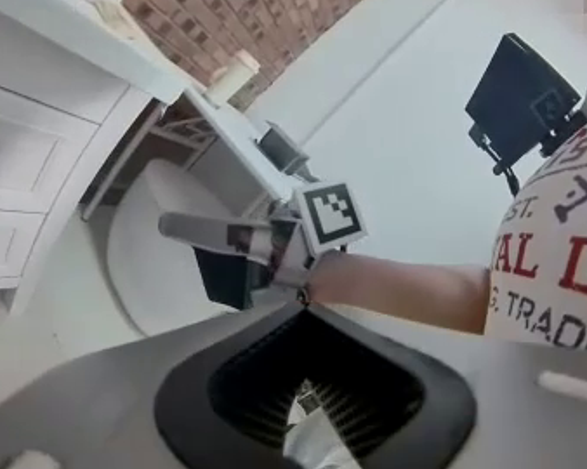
What's the distance from my viewpoint to the surface at (422,77)? Give it in inches. Tell me briefly.

41 inches, roughly.

The surface at (183,101) is how far from the camera? Give it in inches. Tell me briefly.

That's 35 inches.

How far would I have to move to get from the surface at (422,77) to the surface at (283,134) in a straight line? Give it in inches. Tell me briefly.

Just about 32 inches.

what depth is the surface at (228,117) at
Give it in inches. Tell me briefly.

Close to 32 inches.

Less than 79 inches from the camera: is that where the surface at (283,134) is? (Y/N)

Y

What is the depth value of the surface at (318,77)? Give it in inches. Tell me briefly.

Estimated at 47 inches.

Depth estimate for the surface at (92,254), please. Give it in inches. Tell me briefly.

Somewhere near 37 inches.

How far are the surface at (405,221) and the surface at (92,254) from each other? Give it in inches. Tell me briefly.

About 52 inches.

